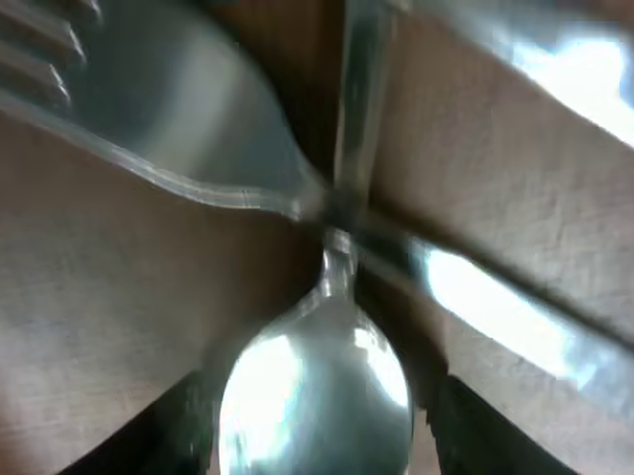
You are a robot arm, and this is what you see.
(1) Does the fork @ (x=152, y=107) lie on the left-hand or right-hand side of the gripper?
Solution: left
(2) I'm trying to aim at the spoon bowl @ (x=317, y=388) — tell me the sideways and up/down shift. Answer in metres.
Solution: left: 0.000, up: 0.007
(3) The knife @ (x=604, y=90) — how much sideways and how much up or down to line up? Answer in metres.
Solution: right: 0.046, up: 0.064
